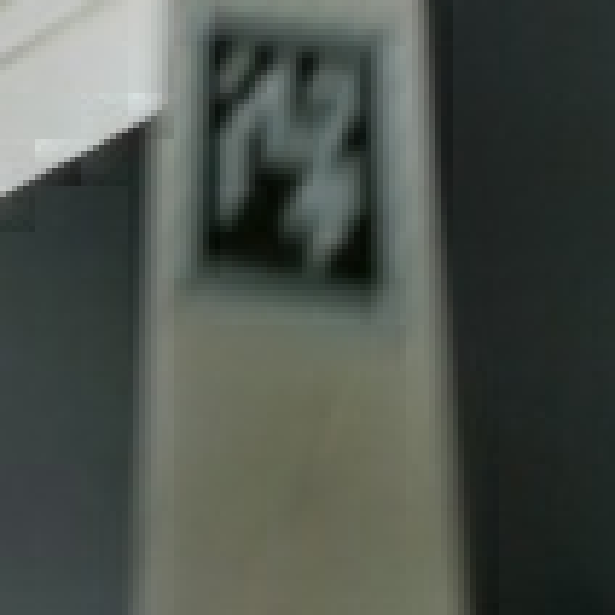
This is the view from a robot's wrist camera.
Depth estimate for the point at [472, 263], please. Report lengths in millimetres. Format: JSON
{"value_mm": 275}
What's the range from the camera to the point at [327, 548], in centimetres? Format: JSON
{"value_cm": 9.1}
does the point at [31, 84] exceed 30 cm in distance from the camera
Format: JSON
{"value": false}
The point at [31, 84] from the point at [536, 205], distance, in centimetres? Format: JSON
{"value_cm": 14.4}
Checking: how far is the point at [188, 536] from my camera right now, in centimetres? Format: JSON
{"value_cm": 8.9}
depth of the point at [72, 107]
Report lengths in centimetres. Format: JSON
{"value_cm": 19.2}
